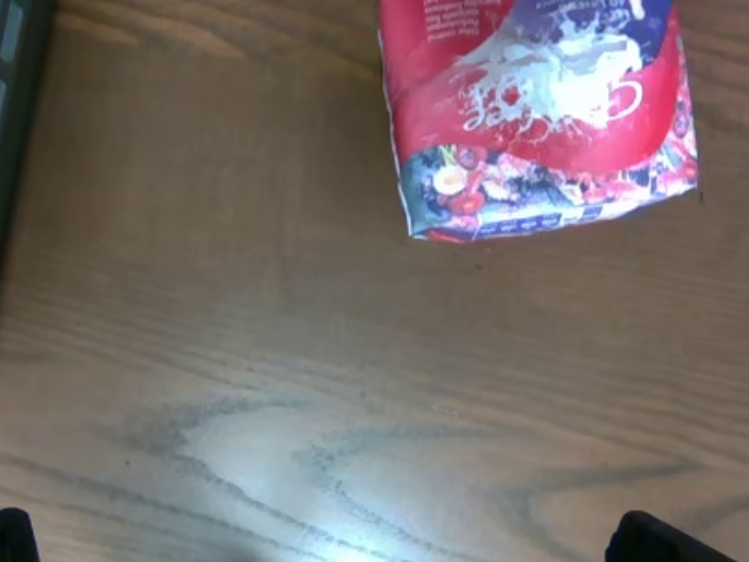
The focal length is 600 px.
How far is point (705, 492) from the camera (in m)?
0.330
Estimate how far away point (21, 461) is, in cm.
35.2
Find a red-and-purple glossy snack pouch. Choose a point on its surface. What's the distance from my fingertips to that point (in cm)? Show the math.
Where the fingertips would meet: pixel (310, 546), depth ≈ 9.5 cm
Red-and-purple glossy snack pouch: pixel (540, 93), depth ≈ 26.2 cm
Ahead = object depth - fingertip depth = 26.2 - 9.5 = 16.7 cm
Right of the fingertips ≈ 9.9 cm
Down from the fingertips ≈ -13.9 cm
Straight-line distance = √(ahead² + right² + down²) = √(16.7² + 9.9² + (-13.9)²) = 23.9 cm
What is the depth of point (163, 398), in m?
0.345
